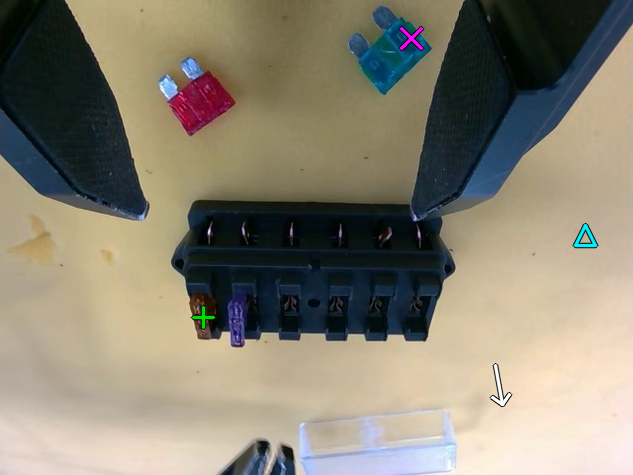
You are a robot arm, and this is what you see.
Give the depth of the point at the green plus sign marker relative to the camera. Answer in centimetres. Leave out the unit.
14.0
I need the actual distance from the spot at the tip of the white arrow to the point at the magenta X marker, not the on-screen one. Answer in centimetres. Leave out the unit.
22.5
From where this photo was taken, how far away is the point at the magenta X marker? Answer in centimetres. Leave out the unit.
11.4
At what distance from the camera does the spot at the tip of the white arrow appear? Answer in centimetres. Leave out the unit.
24.4
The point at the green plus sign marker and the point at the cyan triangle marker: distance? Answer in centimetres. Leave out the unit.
15.9
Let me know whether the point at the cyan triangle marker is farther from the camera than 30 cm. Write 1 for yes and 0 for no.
0
